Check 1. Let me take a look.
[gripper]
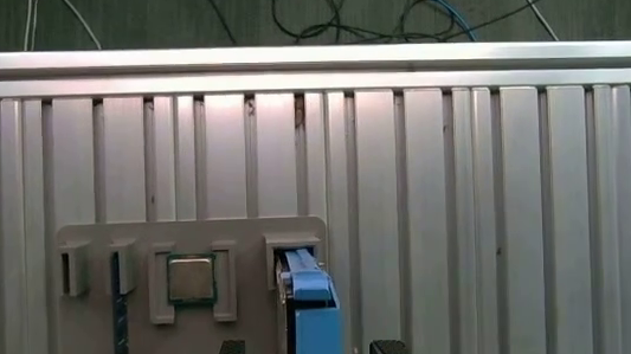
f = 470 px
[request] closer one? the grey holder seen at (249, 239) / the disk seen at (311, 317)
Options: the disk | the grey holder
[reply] the disk
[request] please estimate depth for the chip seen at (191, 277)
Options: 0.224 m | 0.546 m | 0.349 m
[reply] 0.349 m
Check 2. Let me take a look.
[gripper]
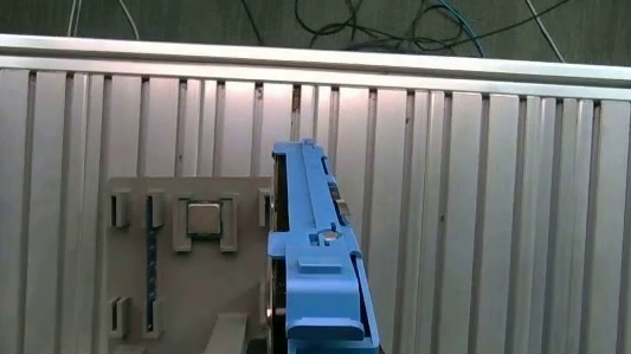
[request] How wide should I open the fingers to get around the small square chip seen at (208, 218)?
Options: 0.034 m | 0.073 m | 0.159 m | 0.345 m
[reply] 0.034 m
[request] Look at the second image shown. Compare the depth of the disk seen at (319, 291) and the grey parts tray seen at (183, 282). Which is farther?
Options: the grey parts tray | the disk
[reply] the grey parts tray
